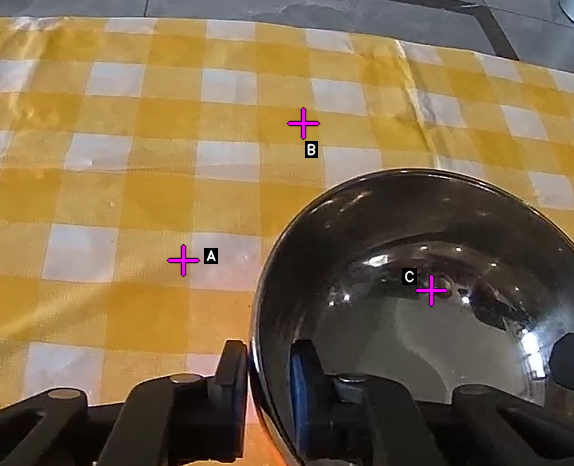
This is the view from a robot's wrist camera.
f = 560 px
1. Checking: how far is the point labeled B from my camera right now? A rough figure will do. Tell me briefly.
Around 11 inches.
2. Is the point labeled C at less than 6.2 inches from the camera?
no
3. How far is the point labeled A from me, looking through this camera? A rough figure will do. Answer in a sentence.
It's 9 inches away.
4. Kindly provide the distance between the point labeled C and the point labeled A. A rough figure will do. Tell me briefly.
Roughly 4 inches in a straight line.
